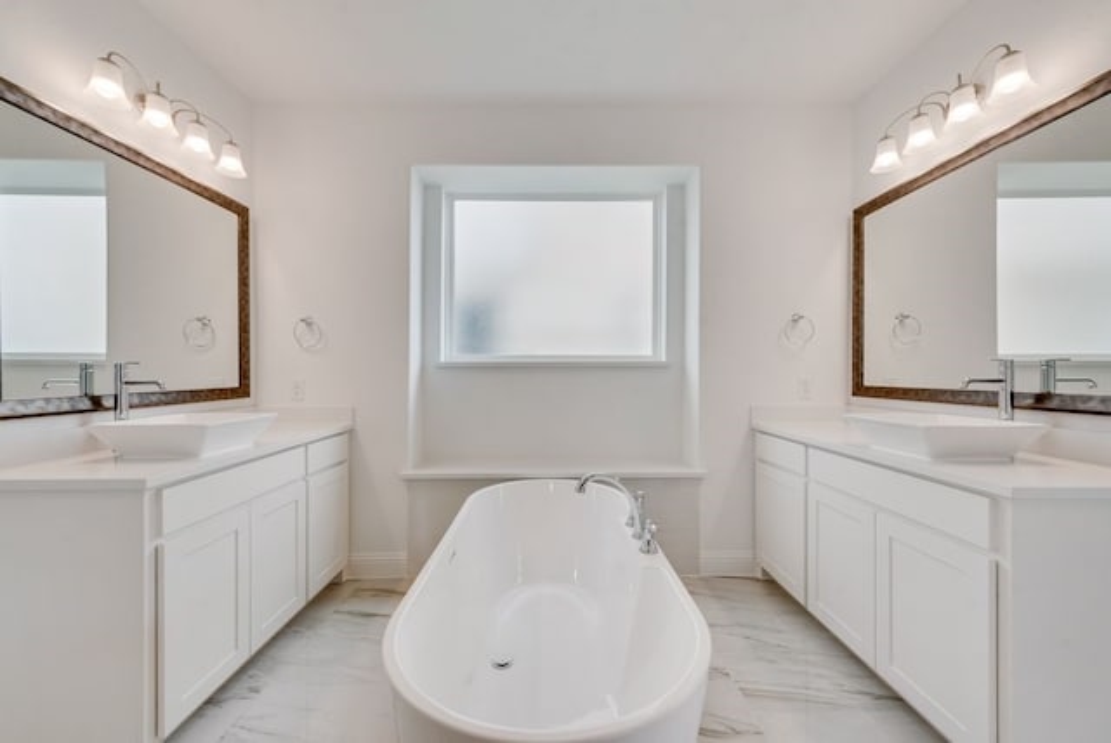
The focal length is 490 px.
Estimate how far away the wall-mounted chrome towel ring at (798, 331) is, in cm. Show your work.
Opposite edges: (798, 312), (798, 349)
Real size: about 20.2 cm
Apparent size = 349 - 312 = 37 px
Depth = focal length * real size / apparent size = 490 * 20.2 / 37 = 267.5 cm
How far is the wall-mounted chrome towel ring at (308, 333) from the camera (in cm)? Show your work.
Opposite edges: (308, 315), (308, 350)
Real size: about 18.8 cm
Apparent size = 350 - 315 = 35 px
Depth = focal length * real size / apparent size = 490 * 18.8 / 35 = 263.2 cm
